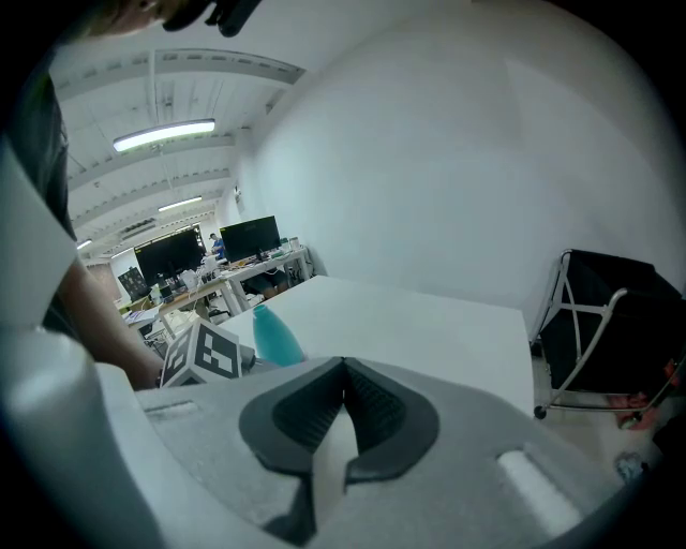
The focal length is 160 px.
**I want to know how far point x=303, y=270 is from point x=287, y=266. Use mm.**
I get 370 mm.

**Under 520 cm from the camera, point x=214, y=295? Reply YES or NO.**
YES

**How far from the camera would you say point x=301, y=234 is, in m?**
Maybe 1.883 m.

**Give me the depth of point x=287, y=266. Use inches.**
80.3 in from the camera.

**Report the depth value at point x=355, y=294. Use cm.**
55.8 cm, roughly.

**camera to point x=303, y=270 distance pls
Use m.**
1.805 m or so.

